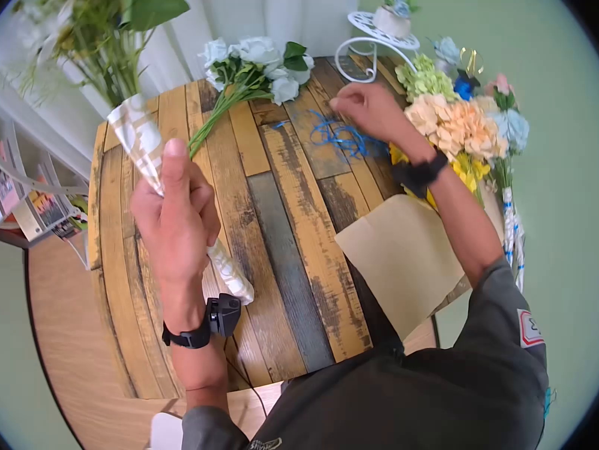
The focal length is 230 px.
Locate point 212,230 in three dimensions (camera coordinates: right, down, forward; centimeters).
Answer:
(-7.8, 0.5, 19.8)

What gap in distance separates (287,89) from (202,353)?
0.562 metres

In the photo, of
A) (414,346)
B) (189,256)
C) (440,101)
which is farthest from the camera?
(414,346)

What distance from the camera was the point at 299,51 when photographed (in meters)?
0.438

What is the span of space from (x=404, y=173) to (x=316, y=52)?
0.584 meters

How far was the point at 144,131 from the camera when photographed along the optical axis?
0.128 metres

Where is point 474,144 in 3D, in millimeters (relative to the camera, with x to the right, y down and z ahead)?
(366, -163, 352)

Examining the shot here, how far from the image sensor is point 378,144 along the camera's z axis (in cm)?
51.1

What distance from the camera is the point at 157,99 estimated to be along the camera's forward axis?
539 millimetres

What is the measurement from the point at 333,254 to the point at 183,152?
34.4 cm

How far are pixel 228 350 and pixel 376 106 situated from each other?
0.476 metres

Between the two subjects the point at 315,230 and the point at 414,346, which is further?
the point at 414,346

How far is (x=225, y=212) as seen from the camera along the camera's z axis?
17.54 inches

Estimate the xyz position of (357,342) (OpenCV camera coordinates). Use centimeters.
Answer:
(11.4, 22.7, 39.7)

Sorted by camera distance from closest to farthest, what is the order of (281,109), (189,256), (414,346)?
(189,256)
(281,109)
(414,346)

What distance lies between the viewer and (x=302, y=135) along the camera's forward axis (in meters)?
0.514

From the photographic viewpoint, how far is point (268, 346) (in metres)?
0.381

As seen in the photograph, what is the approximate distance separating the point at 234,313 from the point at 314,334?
200 mm

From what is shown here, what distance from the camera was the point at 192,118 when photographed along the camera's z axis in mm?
514

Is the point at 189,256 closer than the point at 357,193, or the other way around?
the point at 189,256

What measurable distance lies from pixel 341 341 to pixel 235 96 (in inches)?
22.83

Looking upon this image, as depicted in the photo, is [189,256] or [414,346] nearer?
[189,256]

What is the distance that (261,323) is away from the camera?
0.393 metres
